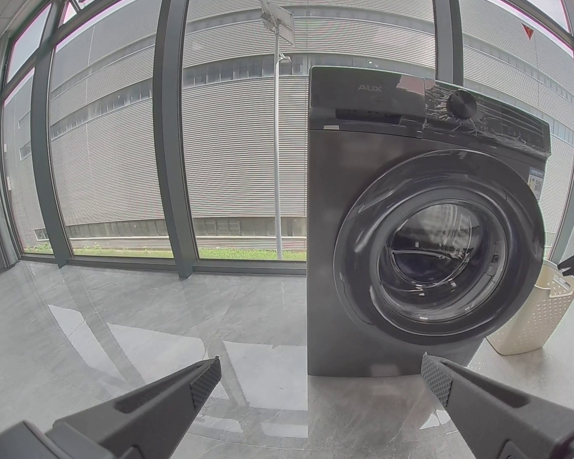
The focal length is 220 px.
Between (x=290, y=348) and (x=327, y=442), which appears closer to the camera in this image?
(x=327, y=442)

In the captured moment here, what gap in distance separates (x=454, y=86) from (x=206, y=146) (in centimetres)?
117.7

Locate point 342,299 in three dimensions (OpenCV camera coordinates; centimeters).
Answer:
(12.3, 15.9, 46.3)

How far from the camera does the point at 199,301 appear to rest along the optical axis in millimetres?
1062

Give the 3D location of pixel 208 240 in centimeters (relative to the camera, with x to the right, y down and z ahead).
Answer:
(-51.0, 6.5, 137.6)

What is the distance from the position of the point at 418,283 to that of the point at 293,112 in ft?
3.27

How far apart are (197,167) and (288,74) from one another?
2.322 ft

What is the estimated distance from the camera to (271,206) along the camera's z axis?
4.109 feet

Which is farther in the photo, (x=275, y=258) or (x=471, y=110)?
(x=275, y=258)

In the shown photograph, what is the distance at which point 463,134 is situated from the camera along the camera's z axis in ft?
1.04

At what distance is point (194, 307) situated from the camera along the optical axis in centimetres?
100.7

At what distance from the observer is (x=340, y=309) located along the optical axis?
49.7 cm

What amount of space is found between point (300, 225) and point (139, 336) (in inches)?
39.41

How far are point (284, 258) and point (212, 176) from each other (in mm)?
657

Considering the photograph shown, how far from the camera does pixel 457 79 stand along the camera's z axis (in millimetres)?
738

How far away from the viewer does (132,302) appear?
1042mm

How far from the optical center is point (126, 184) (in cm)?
130.8

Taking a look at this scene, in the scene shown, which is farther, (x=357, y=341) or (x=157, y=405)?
(x=357, y=341)

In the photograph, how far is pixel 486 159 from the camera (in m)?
0.32

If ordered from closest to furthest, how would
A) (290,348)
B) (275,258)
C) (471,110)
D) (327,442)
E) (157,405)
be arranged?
1. (157,405)
2. (471,110)
3. (327,442)
4. (290,348)
5. (275,258)

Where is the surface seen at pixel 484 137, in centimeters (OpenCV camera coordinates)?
(38.1, -19.8, 30.6)

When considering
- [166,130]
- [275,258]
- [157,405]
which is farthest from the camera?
[275,258]

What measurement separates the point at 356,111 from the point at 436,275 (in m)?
0.42
